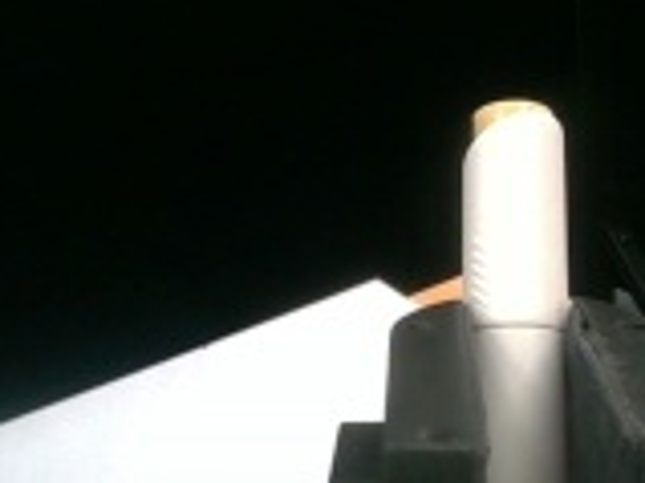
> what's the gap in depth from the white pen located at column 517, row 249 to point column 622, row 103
121.1 centimetres
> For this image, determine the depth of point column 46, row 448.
47.5 centimetres
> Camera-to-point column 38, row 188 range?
84.8 centimetres
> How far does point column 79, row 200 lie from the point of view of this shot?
87.2 centimetres
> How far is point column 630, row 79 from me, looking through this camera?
128.6 centimetres
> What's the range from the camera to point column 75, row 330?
90.0 centimetres
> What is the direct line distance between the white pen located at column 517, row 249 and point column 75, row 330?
85.0 centimetres
